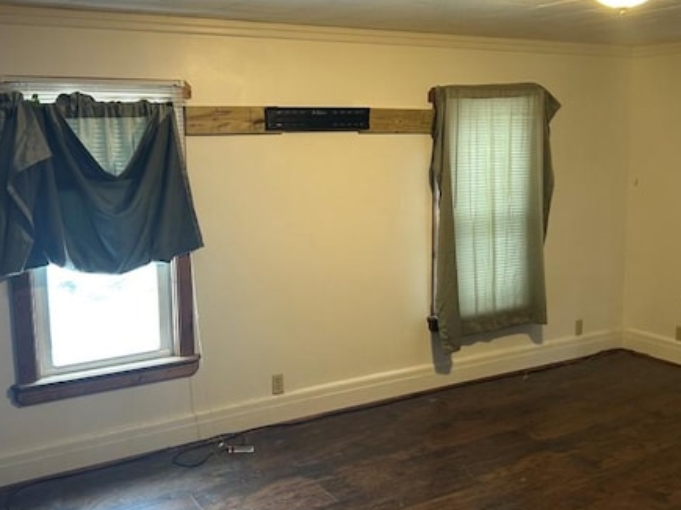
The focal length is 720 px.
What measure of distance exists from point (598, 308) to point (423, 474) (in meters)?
2.63

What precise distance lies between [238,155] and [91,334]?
48.6 inches

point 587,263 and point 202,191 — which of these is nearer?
point 202,191

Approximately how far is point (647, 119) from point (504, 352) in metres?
2.06

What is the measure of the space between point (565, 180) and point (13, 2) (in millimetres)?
3801

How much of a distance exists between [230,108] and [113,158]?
71cm

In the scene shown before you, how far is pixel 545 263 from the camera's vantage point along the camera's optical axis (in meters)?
5.26

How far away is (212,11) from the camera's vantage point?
353 centimetres

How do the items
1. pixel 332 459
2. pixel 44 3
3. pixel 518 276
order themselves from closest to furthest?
pixel 44 3 < pixel 332 459 < pixel 518 276

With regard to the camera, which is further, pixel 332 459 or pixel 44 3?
pixel 332 459

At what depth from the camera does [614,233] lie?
5629 mm

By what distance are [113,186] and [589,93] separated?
353 cm

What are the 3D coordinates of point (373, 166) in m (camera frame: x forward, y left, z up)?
(4.42, -0.20, 0.54)

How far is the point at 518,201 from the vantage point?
4.95 m

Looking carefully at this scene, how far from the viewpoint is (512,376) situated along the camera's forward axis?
5.15m

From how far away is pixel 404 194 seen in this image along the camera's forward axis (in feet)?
15.0

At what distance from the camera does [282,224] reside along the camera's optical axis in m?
4.14

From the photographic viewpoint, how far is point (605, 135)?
5.44 meters

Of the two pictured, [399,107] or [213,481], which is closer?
[213,481]

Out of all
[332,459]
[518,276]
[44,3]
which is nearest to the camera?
[44,3]

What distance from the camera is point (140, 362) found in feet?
12.5

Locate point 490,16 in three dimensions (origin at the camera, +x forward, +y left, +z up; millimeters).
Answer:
(3861, -799, 1273)

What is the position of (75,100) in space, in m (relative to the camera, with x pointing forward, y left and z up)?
(3.40, 1.27, 0.74)
